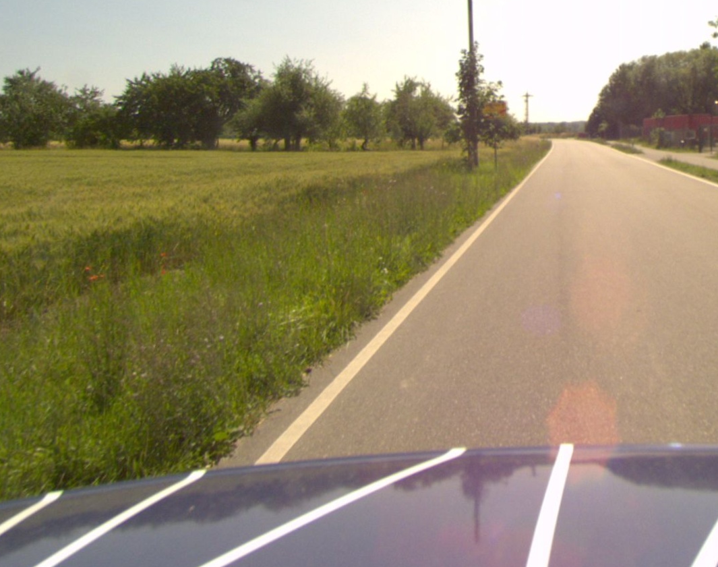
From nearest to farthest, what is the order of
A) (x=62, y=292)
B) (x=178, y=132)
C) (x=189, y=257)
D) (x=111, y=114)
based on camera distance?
(x=62, y=292) → (x=189, y=257) → (x=178, y=132) → (x=111, y=114)

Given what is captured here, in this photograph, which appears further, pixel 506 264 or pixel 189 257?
pixel 189 257

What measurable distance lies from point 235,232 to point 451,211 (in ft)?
10.2

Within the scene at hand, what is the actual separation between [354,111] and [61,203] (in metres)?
40.7

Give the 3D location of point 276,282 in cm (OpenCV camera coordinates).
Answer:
(-64, -4, 609)

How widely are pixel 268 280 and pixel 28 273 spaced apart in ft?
6.39

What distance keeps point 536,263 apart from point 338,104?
5061cm

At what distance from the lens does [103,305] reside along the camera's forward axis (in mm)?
6501

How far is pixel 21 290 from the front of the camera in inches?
259

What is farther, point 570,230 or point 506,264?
point 570,230

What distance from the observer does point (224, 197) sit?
42.1 feet

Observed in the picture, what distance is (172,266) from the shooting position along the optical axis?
330 inches

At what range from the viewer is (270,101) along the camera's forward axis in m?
56.7

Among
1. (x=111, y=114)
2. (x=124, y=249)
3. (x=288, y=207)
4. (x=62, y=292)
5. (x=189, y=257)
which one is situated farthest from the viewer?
(x=111, y=114)

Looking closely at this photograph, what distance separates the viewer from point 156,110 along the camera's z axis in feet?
205

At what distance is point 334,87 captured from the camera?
2293 inches

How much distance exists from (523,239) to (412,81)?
194 ft

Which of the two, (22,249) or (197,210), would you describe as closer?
(22,249)

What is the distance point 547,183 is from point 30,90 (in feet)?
204

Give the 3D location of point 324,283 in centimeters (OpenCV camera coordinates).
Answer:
(-24, -2, 596)

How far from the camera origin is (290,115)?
56.7m

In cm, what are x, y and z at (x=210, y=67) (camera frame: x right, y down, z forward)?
(-1560, -2357, 7250)

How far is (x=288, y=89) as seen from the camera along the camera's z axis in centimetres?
5422
